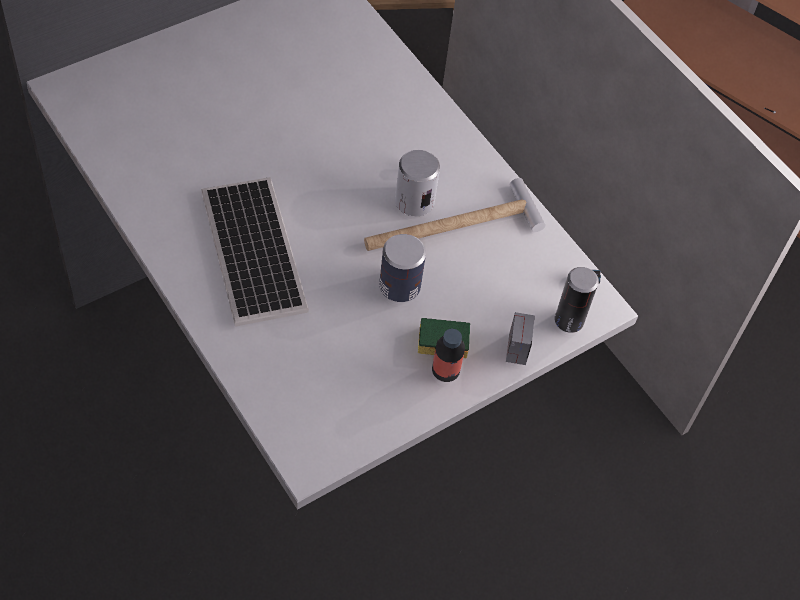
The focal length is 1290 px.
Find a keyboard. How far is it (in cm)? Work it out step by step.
Location: (254, 252)
Edge pixels: (218, 259), (289, 242)
Apparent size = √((289 − 218)² + (259 − 242)²) = 73 px
Real size ≈ 13.0 cm
Distance from the camera = focal length × real size / apparent size = 1290 × 13.0 / 73 = 229.7 cm
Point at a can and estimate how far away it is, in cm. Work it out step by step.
Location: (402, 267)
Edge pixels: (381, 265), (423, 270)
Apparent size = √((423 − 381)² + (270 − 265)²) = 42 px
Real size ≈ 7.3 cm
Distance from the camera = focal length × real size / apparent size = 1290 × 7.3 / 42 = 224.2 cm
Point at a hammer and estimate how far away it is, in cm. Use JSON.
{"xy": [471, 218], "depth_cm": 235.6}
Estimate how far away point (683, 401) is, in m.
3.00
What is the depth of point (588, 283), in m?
2.16
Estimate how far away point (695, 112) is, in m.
2.50
